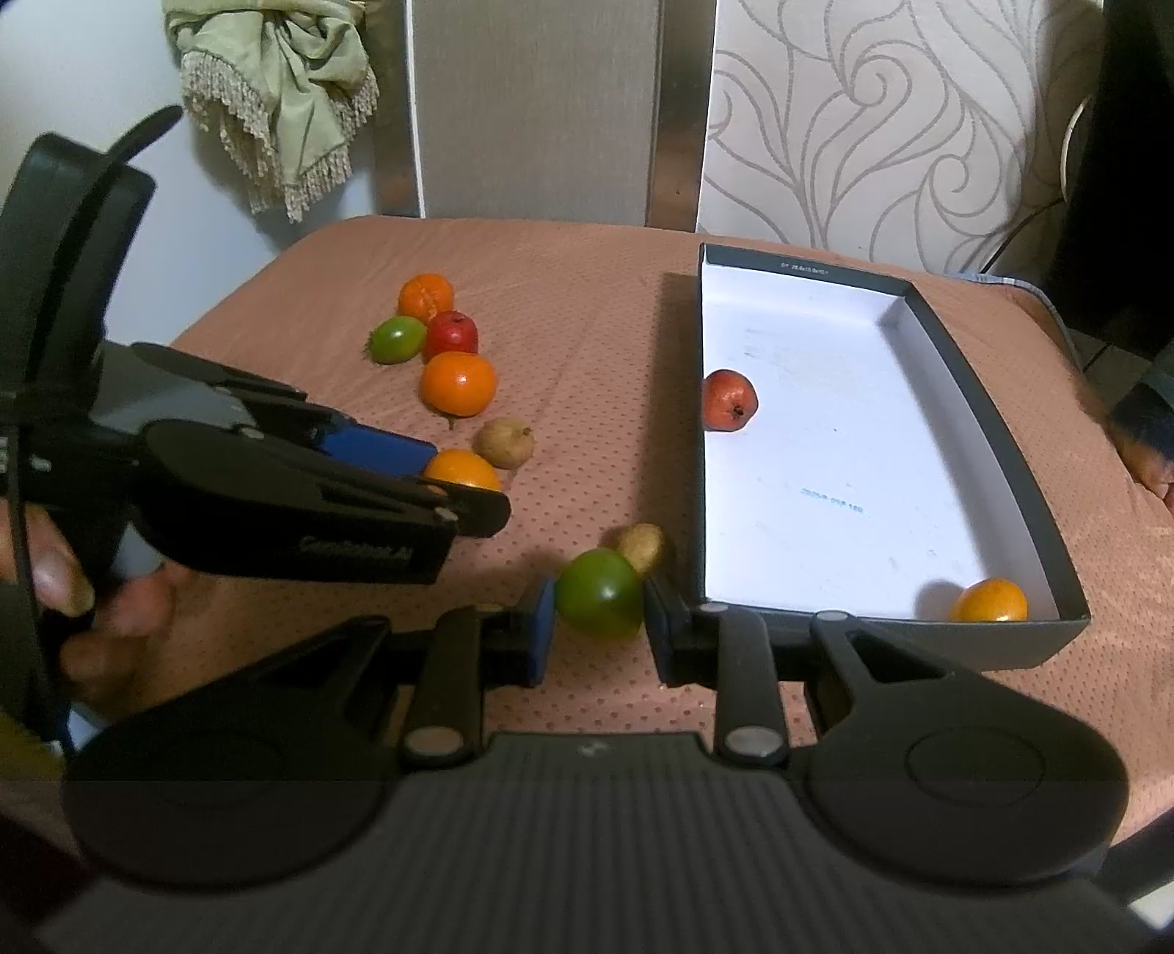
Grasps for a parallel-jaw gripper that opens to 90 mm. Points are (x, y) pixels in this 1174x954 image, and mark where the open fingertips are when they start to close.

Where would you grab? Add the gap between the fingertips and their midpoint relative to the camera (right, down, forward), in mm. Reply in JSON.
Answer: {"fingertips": [[415, 420], [506, 383]], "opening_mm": 55, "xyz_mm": [-72, -29, 283]}

